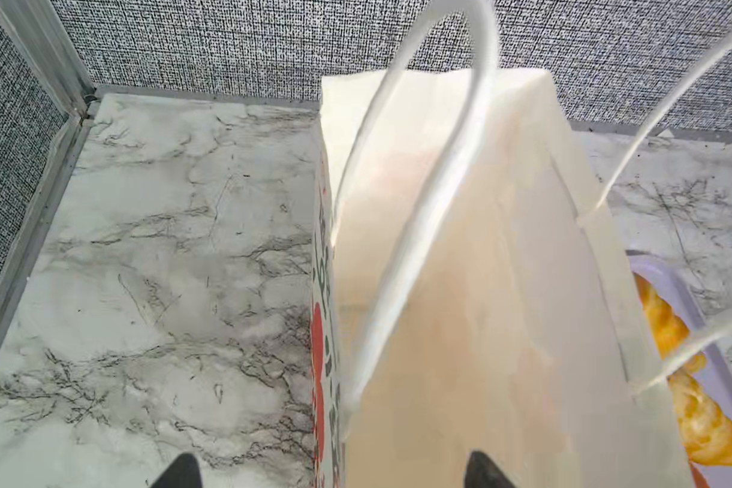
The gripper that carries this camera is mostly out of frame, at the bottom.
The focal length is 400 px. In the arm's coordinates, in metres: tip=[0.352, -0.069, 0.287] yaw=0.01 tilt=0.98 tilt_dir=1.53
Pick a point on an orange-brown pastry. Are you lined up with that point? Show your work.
Orange-brown pastry: pixel (710, 432)
Where the gripper would land if lowered straight down: (302, 486)
Error right in the image ~ 0.341 m
Error up in the image ~ 0.033 m
Image right, in the arm's axes = (cos(yaw), sin(yaw)) = (cos(0.01), sin(0.01)) = (1.000, 0.010)
Image up, in the arm's axes = (-sin(yaw), cos(yaw)) = (-0.010, 1.000)
Move = error right * image right + error up * image up = 0.341 * (1.000, 0.010) + 0.033 * (-0.010, 1.000) = (0.341, 0.036) m
New position = tip + move = (0.352, -0.069) + (0.341, 0.036) = (0.693, -0.033) m
Length of the move = sqrt(0.341**2 + 0.036**2) = 0.343 m
Lined up (within 0.02 m)? 0.343 >= 0.02, so no
